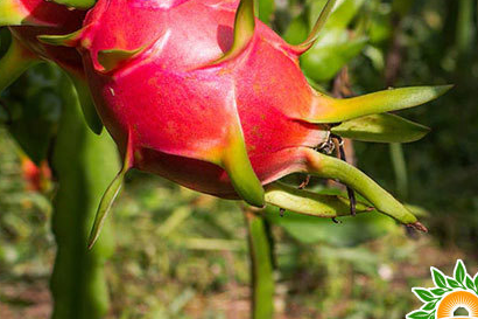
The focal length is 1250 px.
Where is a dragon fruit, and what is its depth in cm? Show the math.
Pixel: (219, 92)
Edges: (86, 19), (419, 226)
Size in pixels = √((419 - 86)² + (226 - 19)²) = 392 px
Actual size ≈ 16.0 cm
Distance from the camera = focal length · actual size / size in pixels = 1250 · 16.0 / 392 = 51.0 cm
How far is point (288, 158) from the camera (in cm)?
51.6
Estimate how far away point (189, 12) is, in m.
0.517
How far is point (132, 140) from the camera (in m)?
0.513
